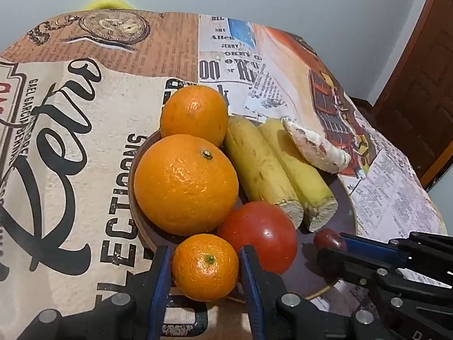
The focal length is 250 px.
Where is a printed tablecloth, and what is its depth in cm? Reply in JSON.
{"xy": [52, 187], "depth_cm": 17.1}
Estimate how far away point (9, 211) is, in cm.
14.3
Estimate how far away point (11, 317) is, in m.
0.105
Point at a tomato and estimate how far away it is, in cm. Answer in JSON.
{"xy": [258, 235], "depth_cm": 13.4}
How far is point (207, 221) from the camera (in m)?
0.141
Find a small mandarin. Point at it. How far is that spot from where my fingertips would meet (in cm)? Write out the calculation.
Where the fingertips would meet: at (207, 254), depth ~ 13.1 cm
Small mandarin: at (205, 266), depth ~ 10.7 cm
Ahead = object depth - fingertip depth = 10.7 - 13.1 = -2.4 cm
Right of the fingertips ~ -0.1 cm
Down from the fingertips ~ -0.1 cm
Total distance = sqrt(ahead**2 + right**2 + down**2) = sqrt((-2.4)**2 + (-0.1)**2 + (-0.1)**2) = 2.4 cm
